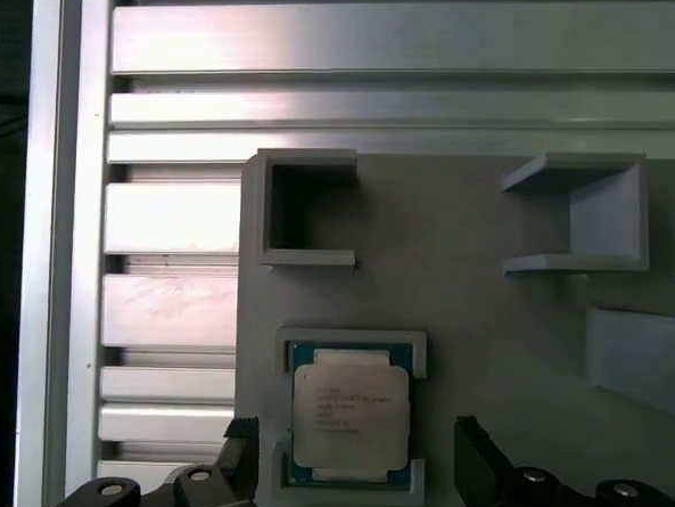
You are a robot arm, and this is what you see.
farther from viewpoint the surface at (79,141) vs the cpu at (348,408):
The surface at (79,141)
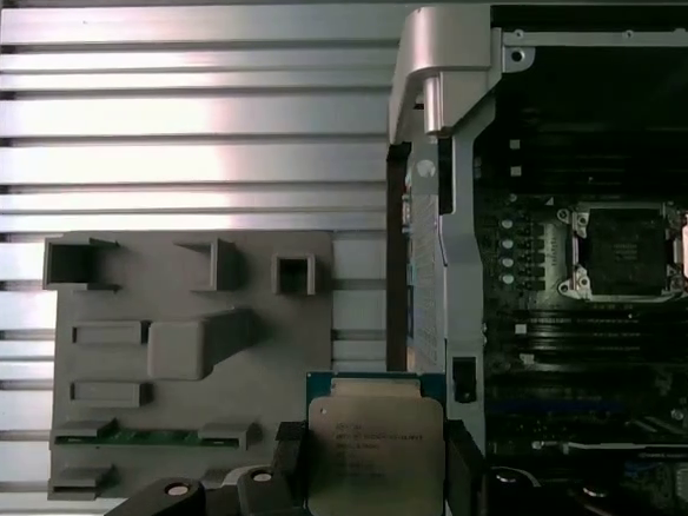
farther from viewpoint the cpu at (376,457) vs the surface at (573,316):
The surface at (573,316)
